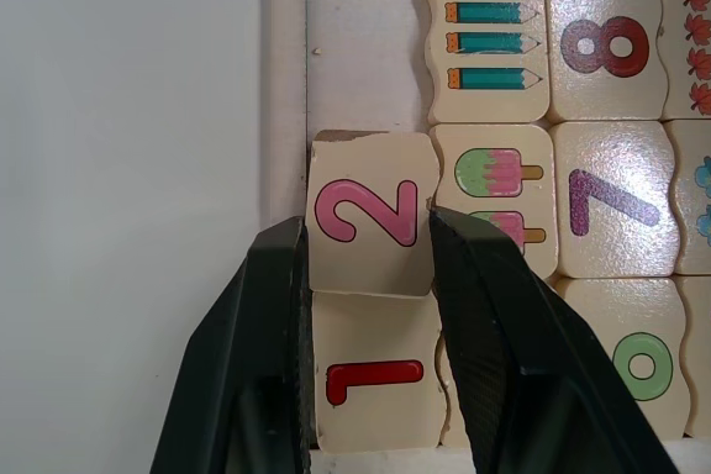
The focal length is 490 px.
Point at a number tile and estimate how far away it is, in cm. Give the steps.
Pixel: (614, 166)
Edge pixels: (611, 122), (619, 276)
Size in pixels = sqrt((619 - 611)^2 + (276 - 122)^2) = 154 px
Real size ≈ 3.5 cm
Depth = focal length * real size / size in pixels = 490 * 3.5 / 154 = 11.1 cm
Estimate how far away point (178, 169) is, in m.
0.109
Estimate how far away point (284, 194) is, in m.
0.108
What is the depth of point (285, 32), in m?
0.111
